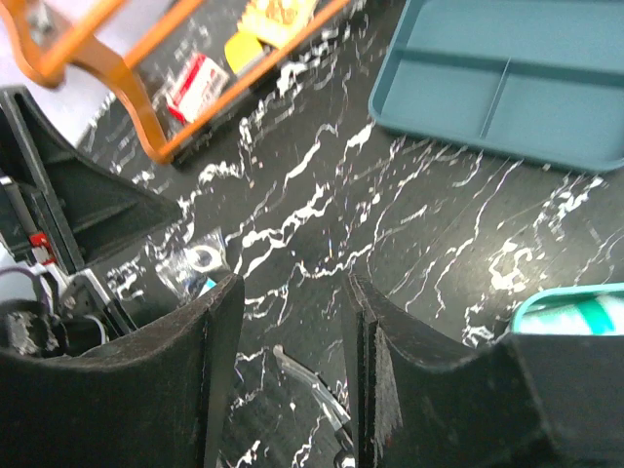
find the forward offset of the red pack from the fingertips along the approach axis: about 34.5 centimetres
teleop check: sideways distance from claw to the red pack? 12.6 centimetres left
